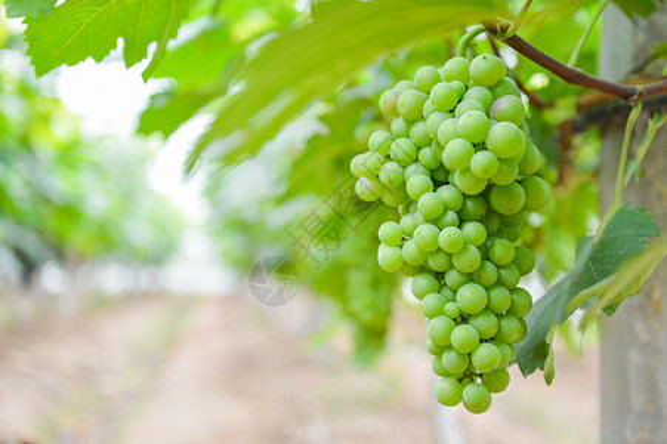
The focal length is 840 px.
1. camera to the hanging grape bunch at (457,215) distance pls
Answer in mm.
That's 435 millimetres.
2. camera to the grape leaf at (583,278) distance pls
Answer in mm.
That's 462 millimetres.
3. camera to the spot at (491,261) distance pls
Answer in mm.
That's 435 millimetres.
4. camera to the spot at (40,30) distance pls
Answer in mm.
That's 502 millimetres.
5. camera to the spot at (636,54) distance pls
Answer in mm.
That's 583 millimetres.
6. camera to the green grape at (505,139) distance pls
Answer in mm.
That's 396 millimetres.
